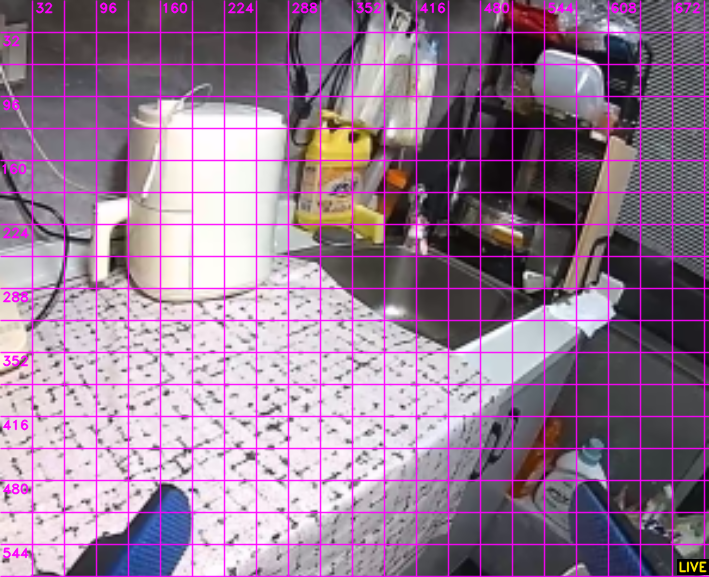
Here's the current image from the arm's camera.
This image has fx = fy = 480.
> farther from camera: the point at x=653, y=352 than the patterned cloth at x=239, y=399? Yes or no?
Yes
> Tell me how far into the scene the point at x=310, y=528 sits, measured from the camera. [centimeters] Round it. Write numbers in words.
Thirty-five centimetres
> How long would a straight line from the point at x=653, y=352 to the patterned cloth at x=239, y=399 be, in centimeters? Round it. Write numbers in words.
Ninety-one centimetres
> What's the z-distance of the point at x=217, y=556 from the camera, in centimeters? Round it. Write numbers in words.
Thirty centimetres
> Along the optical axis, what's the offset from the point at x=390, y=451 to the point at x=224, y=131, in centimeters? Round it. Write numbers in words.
Ten centimetres
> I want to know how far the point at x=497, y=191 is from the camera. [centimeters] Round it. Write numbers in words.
One hundred thirteen centimetres
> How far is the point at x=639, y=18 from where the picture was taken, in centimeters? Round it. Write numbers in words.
Eighty-one centimetres
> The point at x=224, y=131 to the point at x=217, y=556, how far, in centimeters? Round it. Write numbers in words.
Forty-six centimetres
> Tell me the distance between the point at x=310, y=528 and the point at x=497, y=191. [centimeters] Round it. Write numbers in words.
Ninety-seven centimetres
